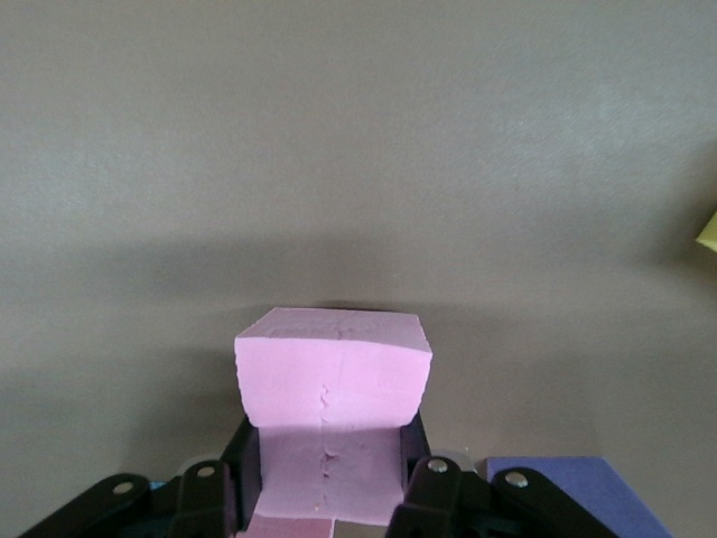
Query: What's the camera depth reading for pixel column 160, row 31? Answer in a sentence.
Result: The depth of pixel column 160, row 31 is 20.3 cm.
Query: Is the pink block at column 333, row 398 at a shallower depth than pixel column 657, row 389?
Result: Yes
Query: What's the straight distance from pixel column 353, row 85 over to the pink block at column 333, row 398? Answer in a sentence.
Result: The Euclidean distance from pixel column 353, row 85 to the pink block at column 333, row 398 measures 14.4 cm.
Query: What's the distance from my viewpoint to pixel column 461, row 332? Answer in a sentence.
Result: Pixel column 461, row 332 sits 21.6 cm from the camera.
